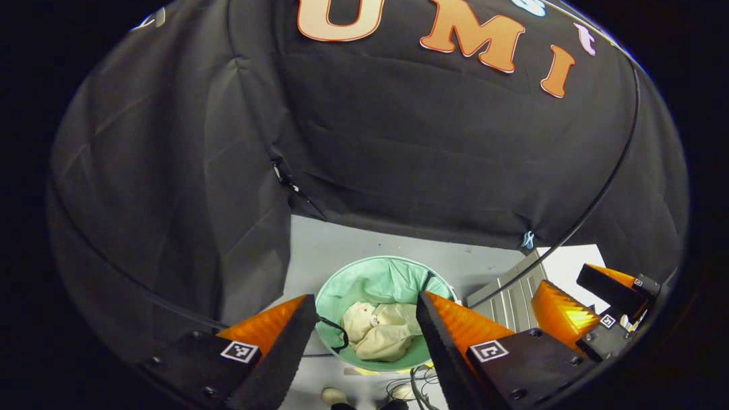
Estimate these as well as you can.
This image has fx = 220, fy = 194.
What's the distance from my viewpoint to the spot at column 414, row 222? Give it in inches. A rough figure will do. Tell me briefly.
44in from the camera.
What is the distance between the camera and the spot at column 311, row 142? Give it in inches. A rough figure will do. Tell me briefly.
The spot at column 311, row 142 sits about 31in away.
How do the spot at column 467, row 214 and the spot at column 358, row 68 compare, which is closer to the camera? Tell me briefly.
Should be the spot at column 358, row 68.
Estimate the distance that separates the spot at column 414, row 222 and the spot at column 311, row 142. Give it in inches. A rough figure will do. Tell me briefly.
Roughly 27in.
